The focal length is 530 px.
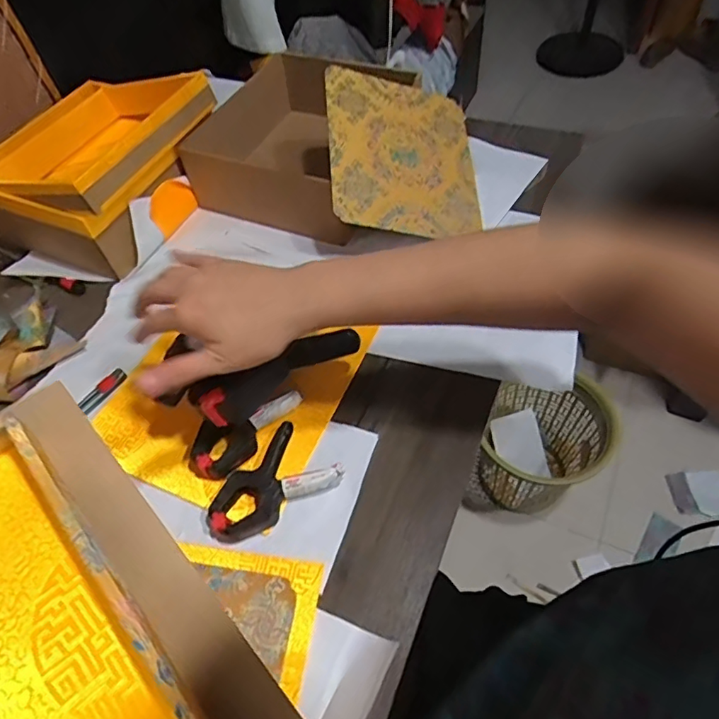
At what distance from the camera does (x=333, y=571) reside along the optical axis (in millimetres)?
433

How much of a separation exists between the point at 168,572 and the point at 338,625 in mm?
212

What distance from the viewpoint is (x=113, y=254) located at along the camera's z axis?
636 mm

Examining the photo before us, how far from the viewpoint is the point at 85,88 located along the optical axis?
2.525ft

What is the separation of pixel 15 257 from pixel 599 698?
2.590ft

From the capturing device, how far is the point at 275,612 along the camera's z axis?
0.415 meters

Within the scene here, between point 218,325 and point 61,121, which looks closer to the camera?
point 218,325

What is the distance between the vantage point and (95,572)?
208 mm

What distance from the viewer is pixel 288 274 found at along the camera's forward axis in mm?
381

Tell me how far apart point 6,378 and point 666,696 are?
0.600 meters

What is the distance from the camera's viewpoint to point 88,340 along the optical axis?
597 mm

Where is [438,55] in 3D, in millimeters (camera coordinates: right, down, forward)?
(240, -926, 1627)

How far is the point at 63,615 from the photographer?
21.9cm

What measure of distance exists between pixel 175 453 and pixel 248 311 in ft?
0.687

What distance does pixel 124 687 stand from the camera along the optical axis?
8.37 inches

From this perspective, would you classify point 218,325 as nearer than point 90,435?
No

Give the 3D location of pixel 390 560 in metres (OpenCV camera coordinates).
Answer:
(0.025, 0.166, 0.440)

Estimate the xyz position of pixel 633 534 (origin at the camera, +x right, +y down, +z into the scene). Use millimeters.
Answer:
(586, 374, 1140)

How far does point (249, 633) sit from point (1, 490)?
24.3 centimetres

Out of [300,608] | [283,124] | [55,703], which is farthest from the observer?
[283,124]

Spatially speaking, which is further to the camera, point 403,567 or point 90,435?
point 403,567

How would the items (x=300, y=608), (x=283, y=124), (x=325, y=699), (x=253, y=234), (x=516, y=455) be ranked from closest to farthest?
(x=325, y=699)
(x=300, y=608)
(x=253, y=234)
(x=283, y=124)
(x=516, y=455)

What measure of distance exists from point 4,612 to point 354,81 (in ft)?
2.068
